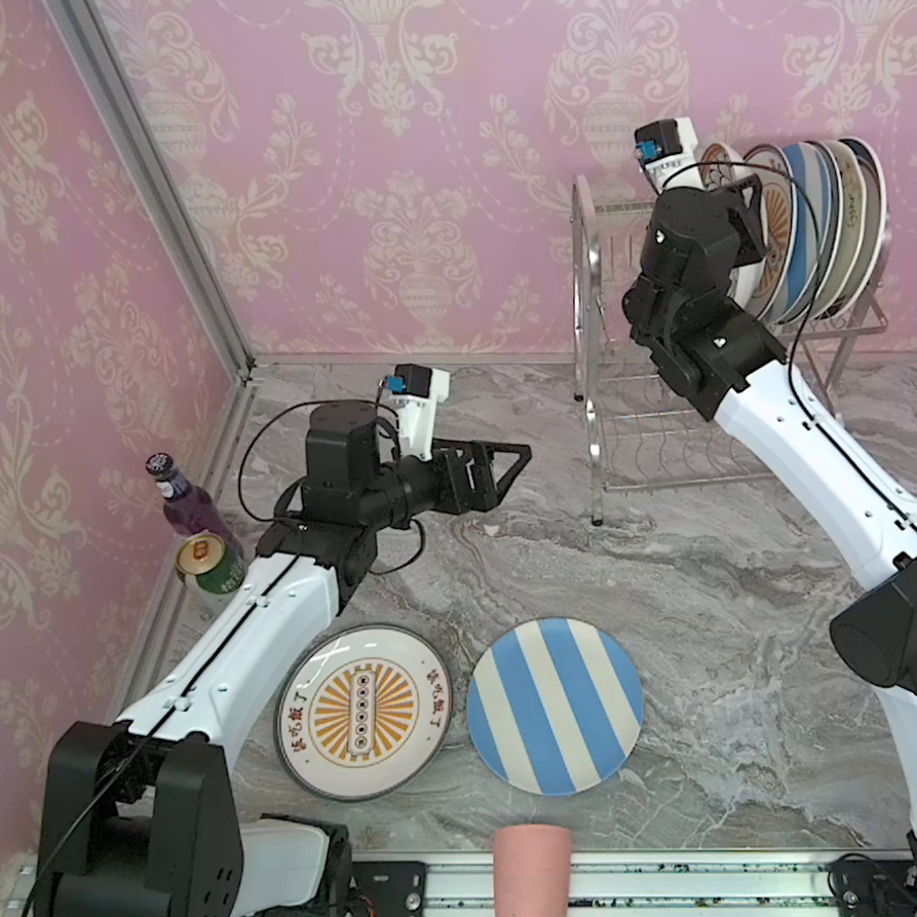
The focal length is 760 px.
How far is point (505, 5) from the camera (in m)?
0.86
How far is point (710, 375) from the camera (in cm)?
59.9
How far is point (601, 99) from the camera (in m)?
0.94
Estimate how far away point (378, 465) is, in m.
0.68
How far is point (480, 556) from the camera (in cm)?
101.3
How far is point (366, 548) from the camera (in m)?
0.65
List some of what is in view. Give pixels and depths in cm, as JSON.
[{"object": "purple drink bottle", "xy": [189, 508], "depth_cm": 89.3}]
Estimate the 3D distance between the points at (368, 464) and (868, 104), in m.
0.75
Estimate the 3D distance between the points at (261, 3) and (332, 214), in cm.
27.6
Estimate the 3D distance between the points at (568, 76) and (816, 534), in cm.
66.8
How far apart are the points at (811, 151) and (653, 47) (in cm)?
23.8
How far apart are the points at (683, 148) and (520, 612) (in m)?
0.58
